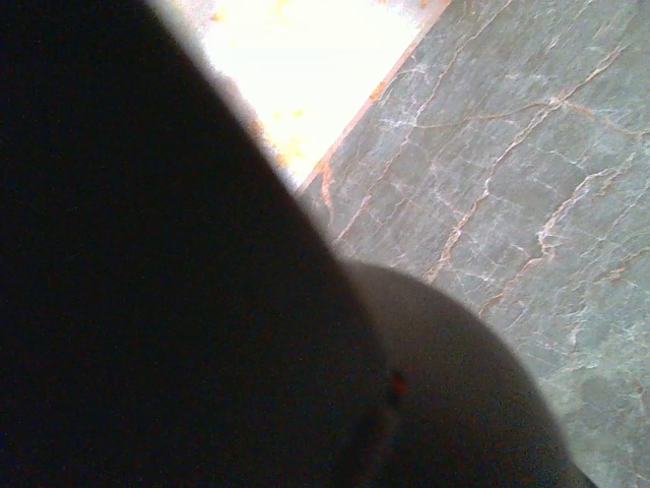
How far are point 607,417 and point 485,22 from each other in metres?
0.199

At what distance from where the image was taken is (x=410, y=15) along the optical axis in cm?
24.7

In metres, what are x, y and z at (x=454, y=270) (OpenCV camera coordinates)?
(0.062, 0.015, 0.197)

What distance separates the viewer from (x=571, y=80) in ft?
0.576

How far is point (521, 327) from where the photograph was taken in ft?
0.549

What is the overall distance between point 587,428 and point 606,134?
11.4 cm

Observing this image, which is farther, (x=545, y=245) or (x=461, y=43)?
(x=461, y=43)

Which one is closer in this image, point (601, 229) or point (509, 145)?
point (601, 229)

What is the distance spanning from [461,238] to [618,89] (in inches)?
3.47

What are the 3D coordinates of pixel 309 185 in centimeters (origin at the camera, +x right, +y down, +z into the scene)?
(-1.5, -4.2, 30.6)

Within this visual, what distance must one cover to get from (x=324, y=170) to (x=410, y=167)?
0.081m

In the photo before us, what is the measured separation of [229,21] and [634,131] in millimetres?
201

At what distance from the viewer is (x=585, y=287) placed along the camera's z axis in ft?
0.503

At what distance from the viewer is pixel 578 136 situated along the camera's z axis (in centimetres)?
16.8

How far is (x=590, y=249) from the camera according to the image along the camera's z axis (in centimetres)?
15.5

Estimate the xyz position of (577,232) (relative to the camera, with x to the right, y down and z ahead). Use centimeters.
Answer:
(10.1, -0.3, 16.0)

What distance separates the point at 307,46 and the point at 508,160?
13.7 centimetres

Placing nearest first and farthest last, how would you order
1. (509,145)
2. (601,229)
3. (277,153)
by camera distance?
(601,229) < (509,145) < (277,153)

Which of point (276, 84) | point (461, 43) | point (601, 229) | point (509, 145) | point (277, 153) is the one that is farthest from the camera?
point (277, 153)

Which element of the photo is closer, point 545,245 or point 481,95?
point 545,245

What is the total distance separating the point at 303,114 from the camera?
27.4 centimetres

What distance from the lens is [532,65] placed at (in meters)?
0.191

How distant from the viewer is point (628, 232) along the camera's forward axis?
14.7 cm
